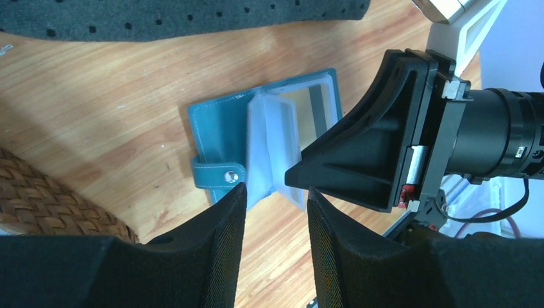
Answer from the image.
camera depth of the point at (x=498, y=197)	577 mm
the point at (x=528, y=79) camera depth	440 mm
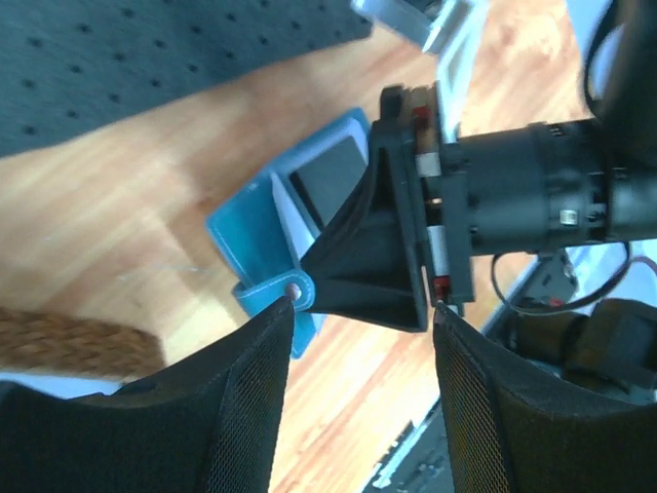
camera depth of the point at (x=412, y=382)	386 mm
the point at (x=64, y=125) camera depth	231 mm
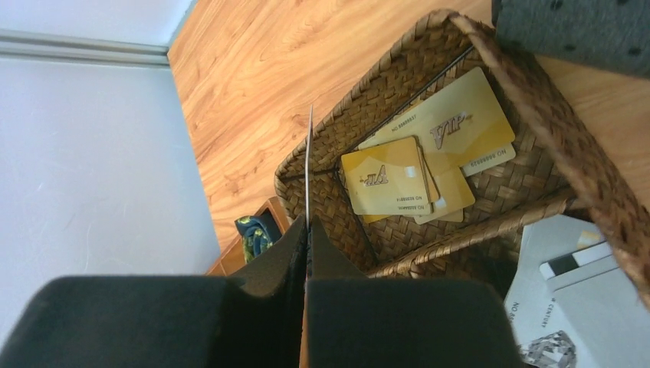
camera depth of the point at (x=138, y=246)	536 mm
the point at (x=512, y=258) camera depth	222 mm
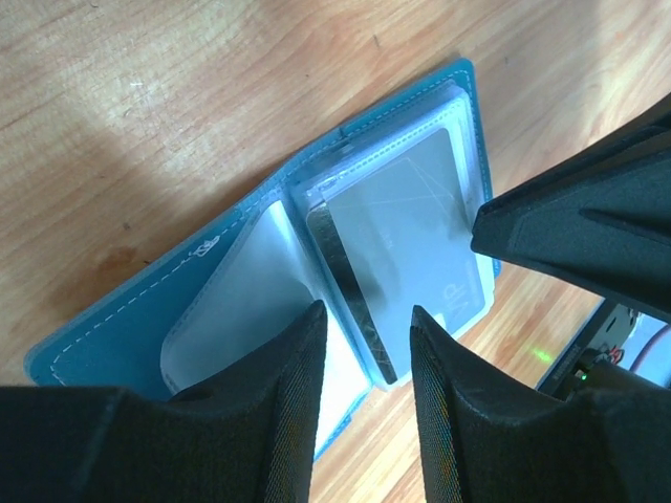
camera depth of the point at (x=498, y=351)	257 mm
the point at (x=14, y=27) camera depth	90 mm
